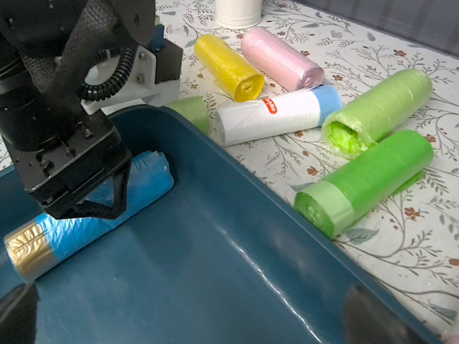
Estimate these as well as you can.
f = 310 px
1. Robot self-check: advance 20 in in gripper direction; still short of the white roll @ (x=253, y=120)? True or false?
false
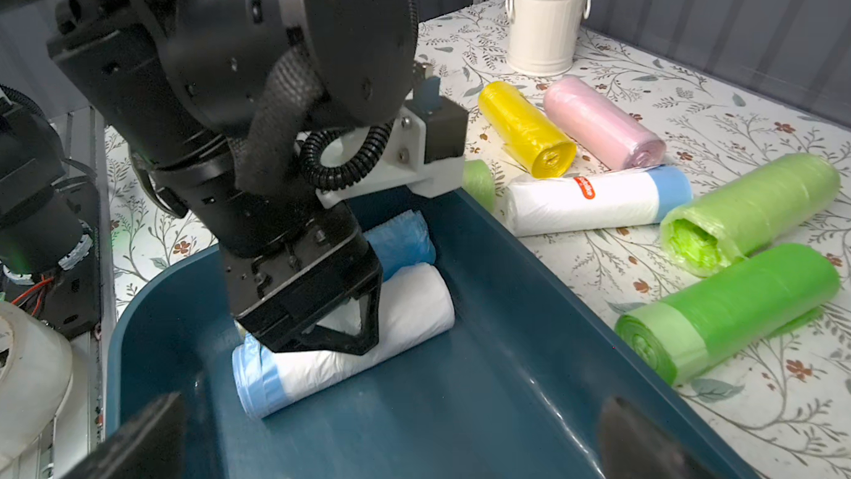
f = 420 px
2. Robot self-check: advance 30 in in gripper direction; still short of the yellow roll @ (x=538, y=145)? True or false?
false
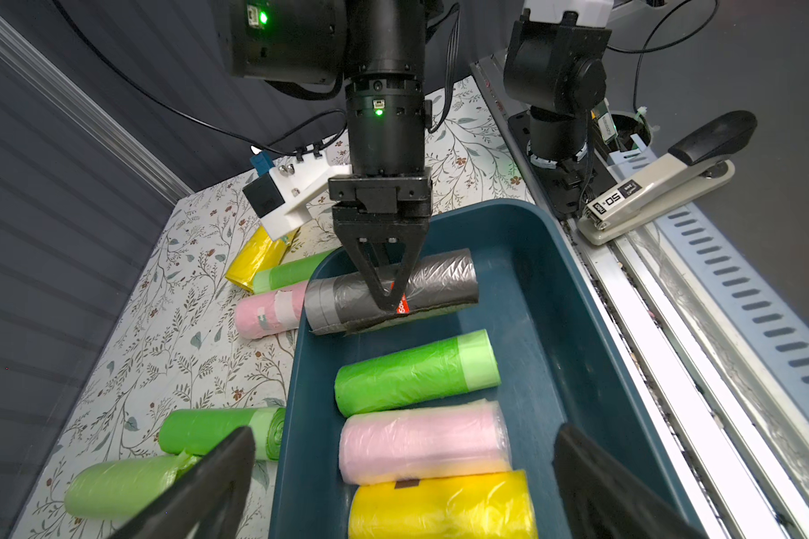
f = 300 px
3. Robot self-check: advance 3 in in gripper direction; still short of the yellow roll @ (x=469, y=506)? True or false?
false
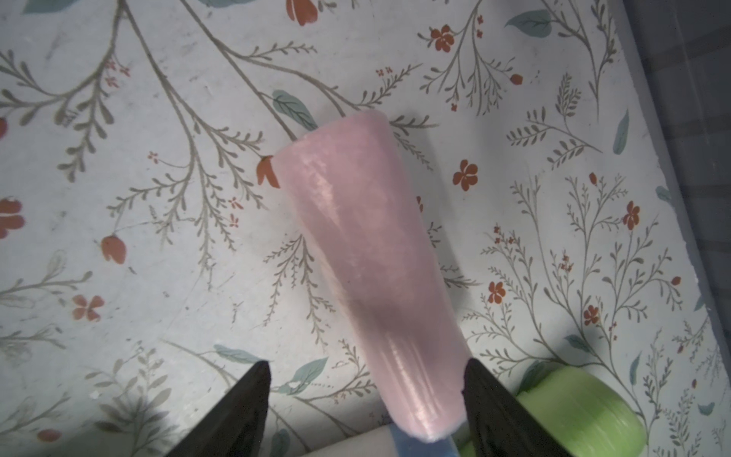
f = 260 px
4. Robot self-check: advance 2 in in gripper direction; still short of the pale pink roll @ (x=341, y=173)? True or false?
false
